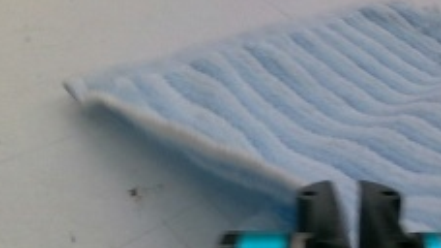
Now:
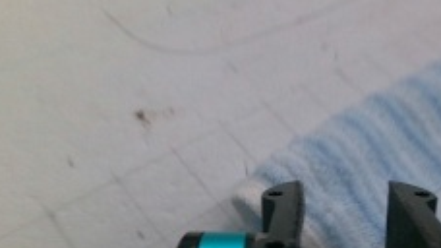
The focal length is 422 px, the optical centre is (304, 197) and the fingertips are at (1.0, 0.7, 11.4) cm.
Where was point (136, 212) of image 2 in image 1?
out of view
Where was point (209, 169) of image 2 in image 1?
[196, 237]
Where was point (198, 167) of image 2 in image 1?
[186, 236]
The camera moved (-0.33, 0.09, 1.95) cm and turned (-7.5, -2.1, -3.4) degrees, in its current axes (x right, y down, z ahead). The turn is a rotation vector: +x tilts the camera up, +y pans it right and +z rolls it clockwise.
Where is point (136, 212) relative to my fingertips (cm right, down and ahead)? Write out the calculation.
Same point in image 1: out of view, so can't triangulate
Depth ≈ 12.1 cm
Right of the camera = (x - centre x) * depth / focal length = (136 - 304) * 12.1 / 422 = -4.8 cm
Down from the camera = (y - centre y) * depth / focal length = (212 - 197) * 12.1 / 422 = 0.4 cm
Offset = (right, down, depth) - fingertips = (-4.8, 0.4, 12.1) - (1.0, 0.7, 11.4) = (-5.8, -0.3, 0.7) cm
Would the fingertips close on that exact spot? no
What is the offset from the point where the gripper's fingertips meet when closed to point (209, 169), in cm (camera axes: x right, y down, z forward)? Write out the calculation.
Same point in image 1: (196, 237)
Lens distortion: small
With the camera's turn undone = (196, 237) rotated by (7.5, 2.1, 3.4) degrees = (212, 176)
Parallax in y = 176 - 169 = 7 px, too small to triangulate
Depth ≈ 13.5 cm
Right of the camera = (x - centre x) * depth / focal length = (209 - 304) * 13.5 / 422 = -3.0 cm
Down from the camera = (y - centre y) * depth / focal length = (169 - 197) * 13.5 / 422 = -0.9 cm
Offset = (right, down, depth) - fingertips = (-3.0, -0.9, 13.5) - (1.0, 0.7, 11.4) = (-4.0, -1.6, 2.1) cm
Would the fingertips close on that exact spot? no
